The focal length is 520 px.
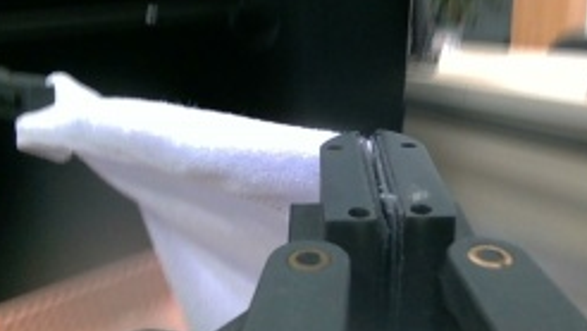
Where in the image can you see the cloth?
[199,182]

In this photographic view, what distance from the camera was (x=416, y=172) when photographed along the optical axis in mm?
91

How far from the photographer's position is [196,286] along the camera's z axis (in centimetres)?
20.4

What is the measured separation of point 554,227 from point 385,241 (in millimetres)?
1665

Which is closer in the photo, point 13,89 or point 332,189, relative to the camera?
point 332,189

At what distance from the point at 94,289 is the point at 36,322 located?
8.0 centimetres

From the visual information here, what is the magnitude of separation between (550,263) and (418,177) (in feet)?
5.634

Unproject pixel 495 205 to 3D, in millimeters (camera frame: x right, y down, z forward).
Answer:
(667, 134, 1684)

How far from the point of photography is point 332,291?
64mm

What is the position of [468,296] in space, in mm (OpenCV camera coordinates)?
(22, 16, 64)

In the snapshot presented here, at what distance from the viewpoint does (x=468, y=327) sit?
65 millimetres

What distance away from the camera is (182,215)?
0.194 m

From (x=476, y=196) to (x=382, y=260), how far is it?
69.18 inches

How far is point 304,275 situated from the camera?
0.220 feet

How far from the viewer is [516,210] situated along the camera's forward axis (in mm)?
1629

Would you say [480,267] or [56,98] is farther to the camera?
[56,98]

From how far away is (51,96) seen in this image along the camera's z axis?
1.148ft

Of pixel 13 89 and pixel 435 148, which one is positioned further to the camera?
pixel 435 148
